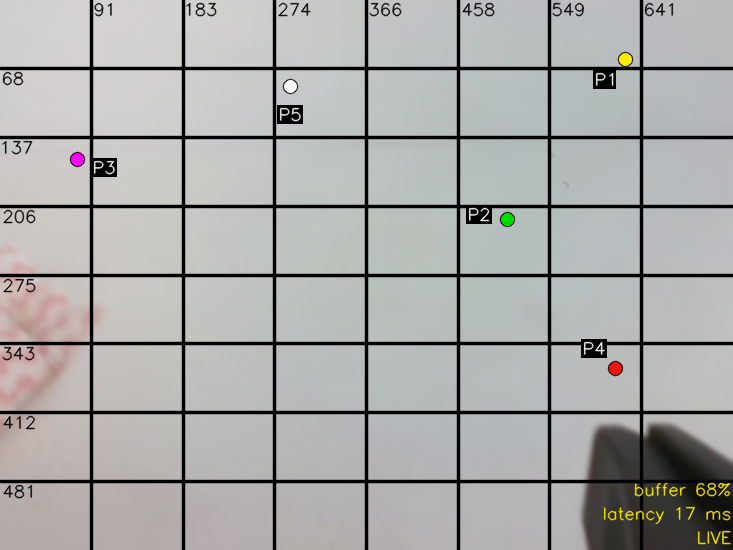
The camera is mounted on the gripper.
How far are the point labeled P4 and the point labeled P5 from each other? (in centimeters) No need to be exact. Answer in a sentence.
It comes to 34 centimeters.
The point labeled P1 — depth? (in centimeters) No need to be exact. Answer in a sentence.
It's about 58 centimeters away.
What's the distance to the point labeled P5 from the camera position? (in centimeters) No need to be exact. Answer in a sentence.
Its depth is about 56 centimeters.
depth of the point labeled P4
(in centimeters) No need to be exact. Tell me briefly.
Somewhere near 39 centimeters.
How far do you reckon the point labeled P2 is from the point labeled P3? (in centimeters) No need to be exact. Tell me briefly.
Somewhere around 34 centimeters.
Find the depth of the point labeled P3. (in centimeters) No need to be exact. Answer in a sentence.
It's roughly 56 centimeters from the lens.
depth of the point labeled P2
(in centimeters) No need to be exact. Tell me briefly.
49 centimeters or so.
